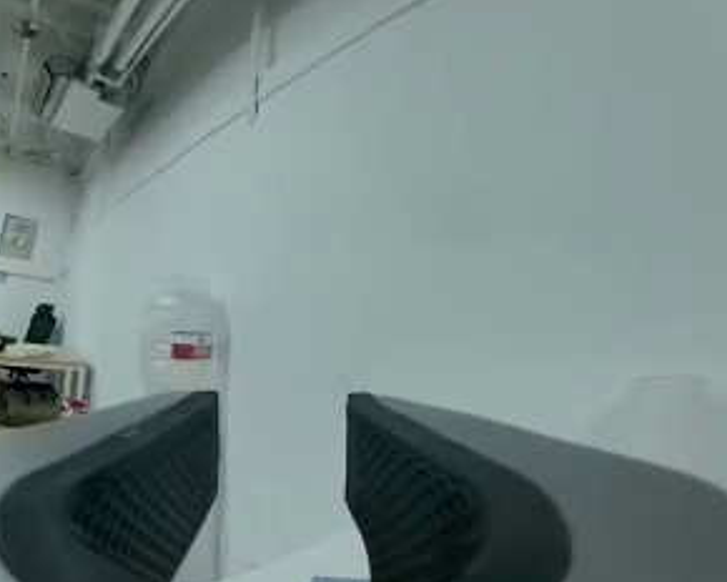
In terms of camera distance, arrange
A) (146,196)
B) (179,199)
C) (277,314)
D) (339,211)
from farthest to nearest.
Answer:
(146,196) → (179,199) → (277,314) → (339,211)

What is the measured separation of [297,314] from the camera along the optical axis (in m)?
1.167

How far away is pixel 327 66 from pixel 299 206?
1.734 ft

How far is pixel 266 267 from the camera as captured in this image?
4.228ft

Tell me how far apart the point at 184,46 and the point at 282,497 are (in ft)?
9.420

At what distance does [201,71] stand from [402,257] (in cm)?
191.2

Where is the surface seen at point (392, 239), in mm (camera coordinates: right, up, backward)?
(75, 130, -976)

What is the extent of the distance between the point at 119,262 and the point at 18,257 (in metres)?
2.806

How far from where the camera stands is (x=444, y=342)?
0.864 meters

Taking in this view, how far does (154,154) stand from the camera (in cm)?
224.5

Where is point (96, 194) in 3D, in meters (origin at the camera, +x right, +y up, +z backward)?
(-2.872, 0.945, -3.352)

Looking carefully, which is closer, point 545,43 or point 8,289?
point 545,43

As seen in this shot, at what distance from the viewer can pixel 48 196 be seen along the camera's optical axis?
3.876 m

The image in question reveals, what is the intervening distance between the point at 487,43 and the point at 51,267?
213.78 inches

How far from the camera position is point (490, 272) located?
81.0 centimetres

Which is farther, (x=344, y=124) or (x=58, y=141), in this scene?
(x=58, y=141)

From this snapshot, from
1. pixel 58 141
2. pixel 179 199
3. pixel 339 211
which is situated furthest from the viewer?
pixel 58 141

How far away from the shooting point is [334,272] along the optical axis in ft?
3.580

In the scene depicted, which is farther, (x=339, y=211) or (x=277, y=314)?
(x=277, y=314)

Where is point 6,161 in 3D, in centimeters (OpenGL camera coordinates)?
(-458.3, 145.3, -334.8)

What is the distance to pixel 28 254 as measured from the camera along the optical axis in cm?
372.2

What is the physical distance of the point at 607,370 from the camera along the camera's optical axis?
0.654 m

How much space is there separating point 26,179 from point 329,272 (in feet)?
16.772
